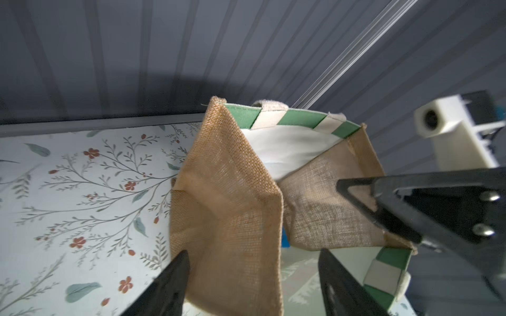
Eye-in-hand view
the canvas bag at pixel <227, 195> left-right relation to gripper:
Left
depth to the canvas bag at pixel <227, 195>:
8 in
